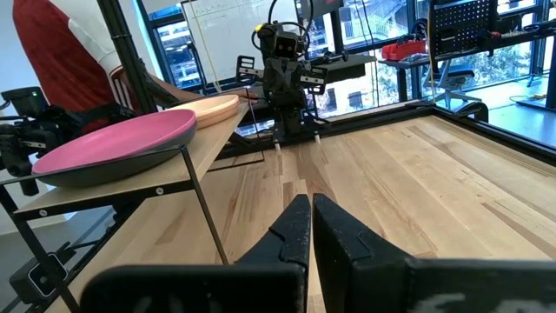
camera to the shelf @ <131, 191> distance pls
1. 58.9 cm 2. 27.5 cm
2
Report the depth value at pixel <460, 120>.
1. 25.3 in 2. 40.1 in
1
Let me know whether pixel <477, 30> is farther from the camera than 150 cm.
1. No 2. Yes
2
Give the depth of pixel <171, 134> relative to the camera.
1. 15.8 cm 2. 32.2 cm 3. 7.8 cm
2
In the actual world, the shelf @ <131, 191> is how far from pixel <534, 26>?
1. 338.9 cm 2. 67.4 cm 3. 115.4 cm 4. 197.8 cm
1
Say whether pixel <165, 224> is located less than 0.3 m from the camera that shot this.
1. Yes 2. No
2
